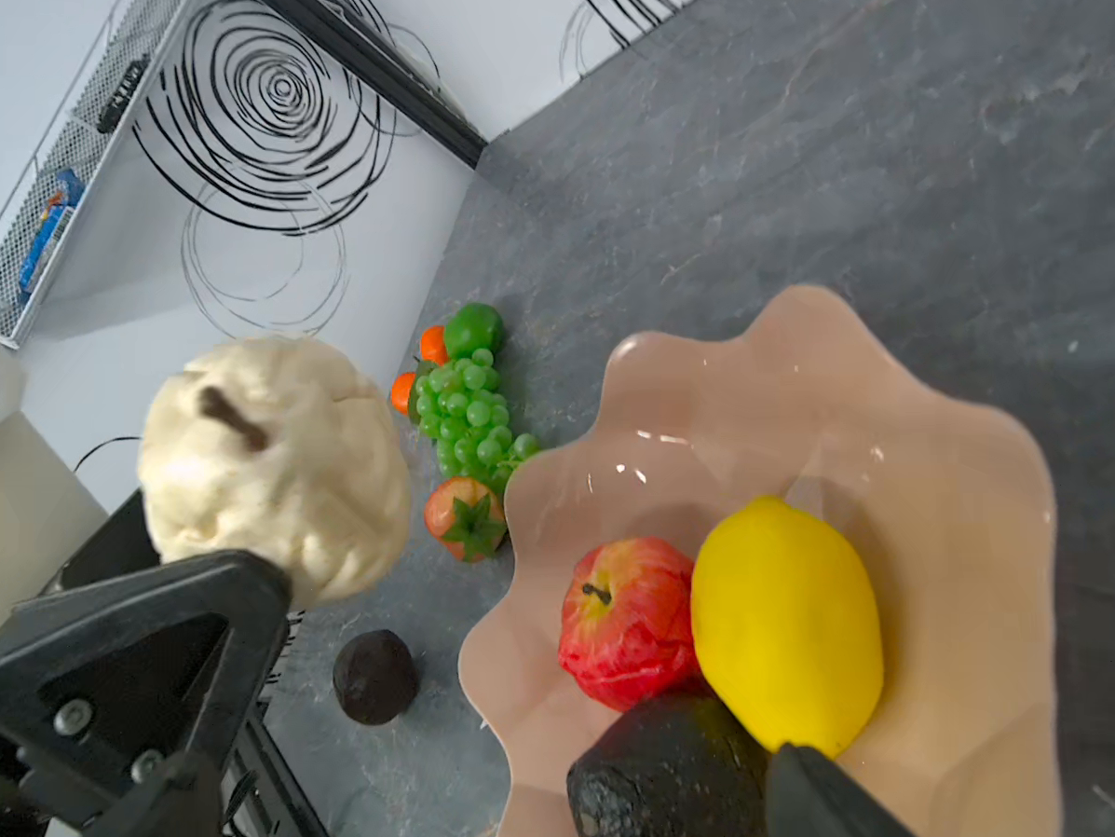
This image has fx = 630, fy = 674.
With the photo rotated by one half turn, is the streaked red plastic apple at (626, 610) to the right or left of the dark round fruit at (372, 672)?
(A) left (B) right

(A) left

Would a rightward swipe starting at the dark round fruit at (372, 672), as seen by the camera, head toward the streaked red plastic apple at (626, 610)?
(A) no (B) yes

(B) yes

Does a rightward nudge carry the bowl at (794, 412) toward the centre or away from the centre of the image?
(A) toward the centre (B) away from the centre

(B) away from the centre

